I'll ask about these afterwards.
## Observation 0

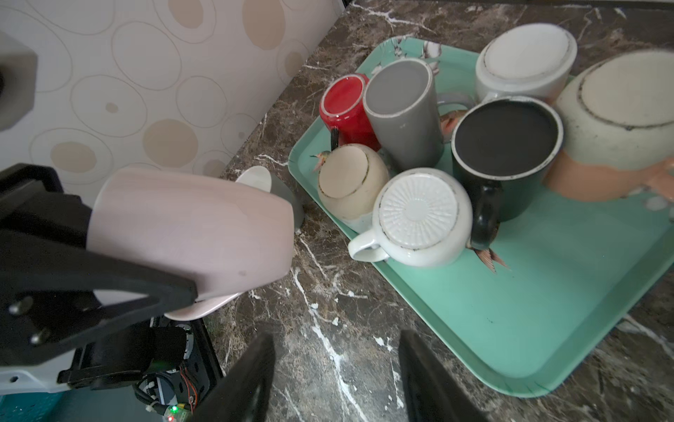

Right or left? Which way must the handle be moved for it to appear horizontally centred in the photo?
Left
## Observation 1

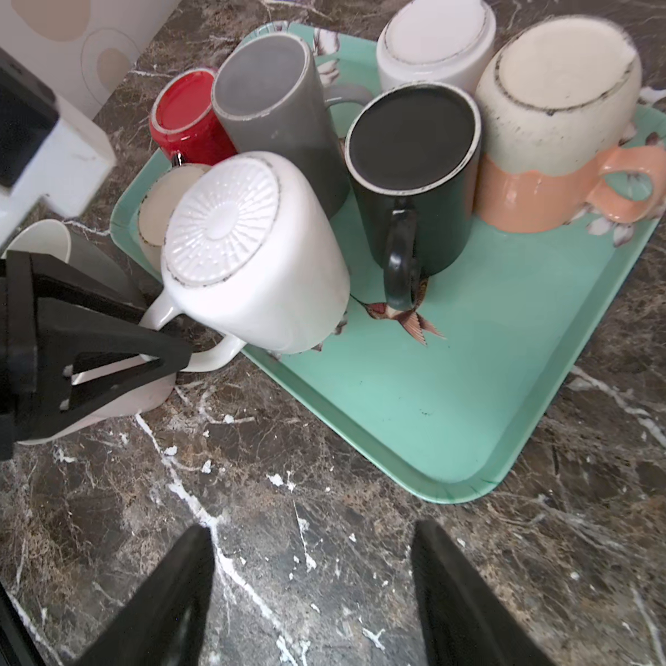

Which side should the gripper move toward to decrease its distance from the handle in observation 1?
Left
